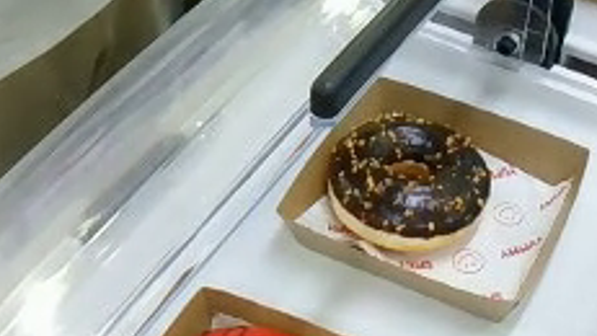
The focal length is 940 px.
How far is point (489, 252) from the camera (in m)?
0.52
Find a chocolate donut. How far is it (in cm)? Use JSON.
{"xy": [409, 184], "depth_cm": 52.0}
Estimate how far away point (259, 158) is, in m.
0.32
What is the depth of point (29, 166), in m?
0.34
